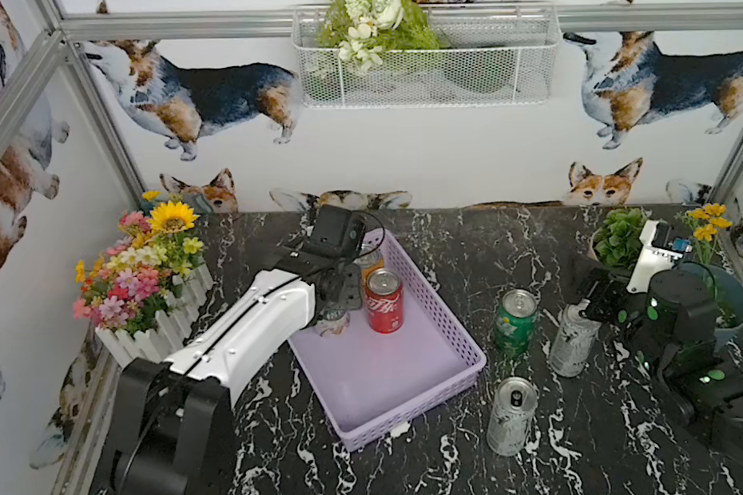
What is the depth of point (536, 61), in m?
0.992
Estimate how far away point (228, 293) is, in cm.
111.4
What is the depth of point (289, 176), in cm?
120.1
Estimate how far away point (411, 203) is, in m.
1.273
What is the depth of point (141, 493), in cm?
49.5
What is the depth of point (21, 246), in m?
0.847
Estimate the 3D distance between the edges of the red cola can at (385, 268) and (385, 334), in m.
0.124
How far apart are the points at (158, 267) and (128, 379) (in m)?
0.487
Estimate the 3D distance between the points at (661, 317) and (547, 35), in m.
0.524
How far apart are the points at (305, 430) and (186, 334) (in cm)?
28.4
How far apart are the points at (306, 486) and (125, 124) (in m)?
0.726
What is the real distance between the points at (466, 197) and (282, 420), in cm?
59.4
